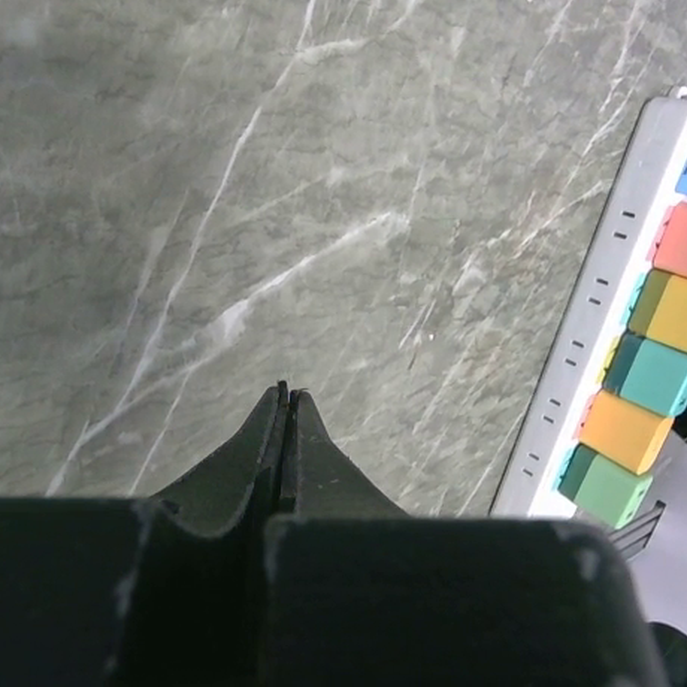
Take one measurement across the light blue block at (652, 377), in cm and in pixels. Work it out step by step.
True size ≈ 3.9 cm
Endpoints: (642, 406), (665, 347)
Size in the image = √((665 − 642)² + (406 − 347)²) = 63 px
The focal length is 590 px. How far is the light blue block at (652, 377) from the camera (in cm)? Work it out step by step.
Depth = focal length × true size / size in the image = 590 × 3.9 / 63 = 36.5 cm
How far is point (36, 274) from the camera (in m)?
0.167
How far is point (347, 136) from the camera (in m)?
0.215
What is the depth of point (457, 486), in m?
0.383
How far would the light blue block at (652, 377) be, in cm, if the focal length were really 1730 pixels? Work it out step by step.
Depth = focal length × true size / size in the image = 1730 × 3.9 / 63 = 107.1 cm
